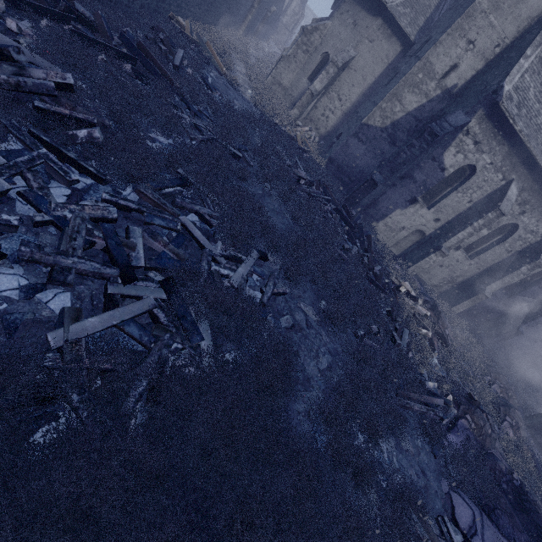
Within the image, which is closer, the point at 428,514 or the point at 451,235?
the point at 428,514

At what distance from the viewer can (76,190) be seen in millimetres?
4602

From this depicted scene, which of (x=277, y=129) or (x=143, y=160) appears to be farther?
(x=277, y=129)

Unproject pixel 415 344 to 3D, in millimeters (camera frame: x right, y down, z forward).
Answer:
(4858, 2464, 9117)

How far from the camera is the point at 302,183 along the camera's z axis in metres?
11.1

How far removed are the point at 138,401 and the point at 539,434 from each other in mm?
17058

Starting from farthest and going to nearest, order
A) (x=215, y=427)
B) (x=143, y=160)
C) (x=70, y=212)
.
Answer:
1. (x=143, y=160)
2. (x=70, y=212)
3. (x=215, y=427)

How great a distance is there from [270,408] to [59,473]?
267 centimetres

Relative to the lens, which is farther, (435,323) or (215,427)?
(435,323)

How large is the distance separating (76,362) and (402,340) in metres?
8.84

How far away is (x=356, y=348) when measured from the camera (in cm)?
696

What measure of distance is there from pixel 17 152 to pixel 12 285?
2.28m

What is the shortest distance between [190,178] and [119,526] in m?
6.04

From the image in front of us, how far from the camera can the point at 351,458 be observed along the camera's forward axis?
15.3ft

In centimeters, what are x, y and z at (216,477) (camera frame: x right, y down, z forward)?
(-65, 245, 322)

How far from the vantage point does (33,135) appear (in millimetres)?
4516

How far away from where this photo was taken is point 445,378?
10008 millimetres

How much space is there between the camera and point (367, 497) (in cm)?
456

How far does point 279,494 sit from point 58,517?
97.5 inches

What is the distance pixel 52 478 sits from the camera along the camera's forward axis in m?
2.43

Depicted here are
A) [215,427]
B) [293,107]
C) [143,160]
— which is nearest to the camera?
[215,427]

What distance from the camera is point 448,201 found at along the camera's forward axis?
45.3 feet

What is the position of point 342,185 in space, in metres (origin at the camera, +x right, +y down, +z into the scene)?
(4.31, -5.12, 16.31)
